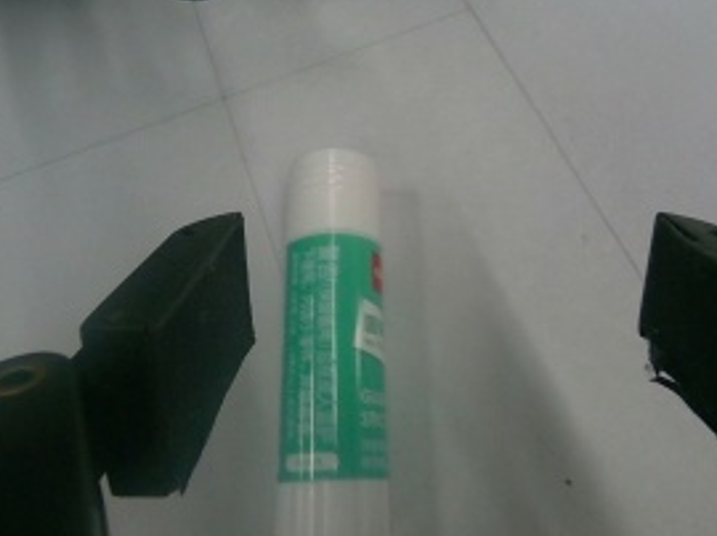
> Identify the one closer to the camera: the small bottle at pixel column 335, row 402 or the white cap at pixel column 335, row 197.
The small bottle is in front.
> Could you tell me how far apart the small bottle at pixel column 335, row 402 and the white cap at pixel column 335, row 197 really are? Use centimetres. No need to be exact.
I'd say 5 cm.
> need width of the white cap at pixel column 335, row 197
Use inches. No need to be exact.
I'd say 1 in.
